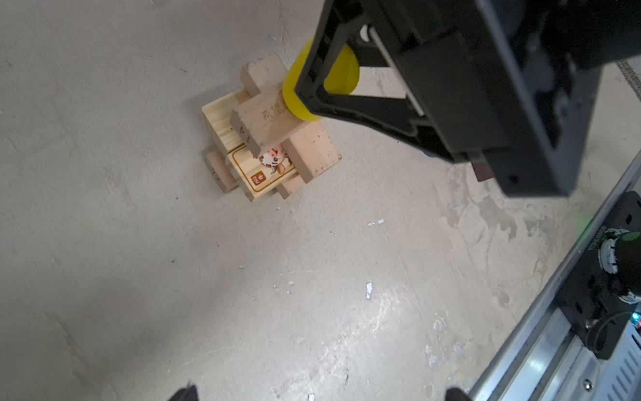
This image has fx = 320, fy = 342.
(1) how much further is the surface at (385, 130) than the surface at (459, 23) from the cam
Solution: 6.6 centimetres
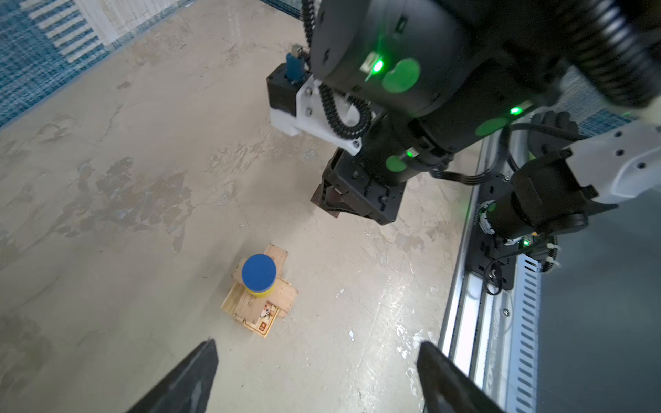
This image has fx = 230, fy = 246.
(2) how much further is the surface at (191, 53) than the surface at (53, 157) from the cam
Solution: 12.3 centimetres
